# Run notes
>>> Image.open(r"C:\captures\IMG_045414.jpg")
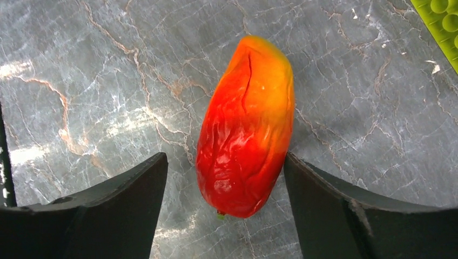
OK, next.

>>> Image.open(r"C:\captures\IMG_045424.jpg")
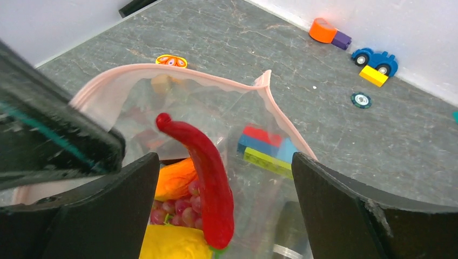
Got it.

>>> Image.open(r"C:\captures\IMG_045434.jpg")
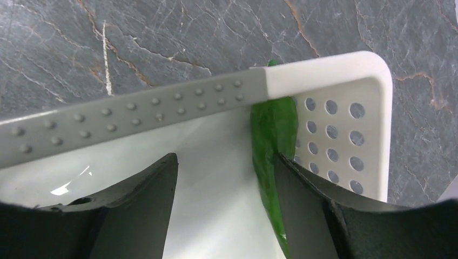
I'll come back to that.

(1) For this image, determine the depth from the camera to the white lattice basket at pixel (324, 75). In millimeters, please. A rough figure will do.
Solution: Approx. 88 millimeters.
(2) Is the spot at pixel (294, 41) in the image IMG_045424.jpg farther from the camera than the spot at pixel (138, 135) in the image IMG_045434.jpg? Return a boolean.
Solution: True
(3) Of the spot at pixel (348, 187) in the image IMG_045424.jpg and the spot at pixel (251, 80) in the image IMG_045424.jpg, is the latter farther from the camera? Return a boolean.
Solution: True
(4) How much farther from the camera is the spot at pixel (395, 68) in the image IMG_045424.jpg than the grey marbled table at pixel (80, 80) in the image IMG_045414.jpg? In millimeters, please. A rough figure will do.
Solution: 303 millimeters.
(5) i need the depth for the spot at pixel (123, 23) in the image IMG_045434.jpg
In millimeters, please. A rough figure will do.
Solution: Approx. 129 millimeters.
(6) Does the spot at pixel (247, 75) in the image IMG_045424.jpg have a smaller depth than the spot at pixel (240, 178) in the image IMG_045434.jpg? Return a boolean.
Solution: False
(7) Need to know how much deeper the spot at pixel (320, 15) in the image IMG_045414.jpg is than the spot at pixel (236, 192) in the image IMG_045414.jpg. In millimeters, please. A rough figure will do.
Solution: Approx. 58 millimeters.
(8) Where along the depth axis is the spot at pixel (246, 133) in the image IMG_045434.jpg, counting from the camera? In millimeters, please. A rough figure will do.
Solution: Approx. 173 millimeters.
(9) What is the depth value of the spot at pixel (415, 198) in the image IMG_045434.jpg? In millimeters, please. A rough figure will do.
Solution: Approx. 299 millimeters.
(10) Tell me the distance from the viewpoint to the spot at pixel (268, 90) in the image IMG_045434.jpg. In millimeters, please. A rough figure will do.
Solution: Approx. 80 millimeters.
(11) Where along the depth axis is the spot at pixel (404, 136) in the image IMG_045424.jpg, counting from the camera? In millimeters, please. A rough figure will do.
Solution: Approx. 424 millimeters.
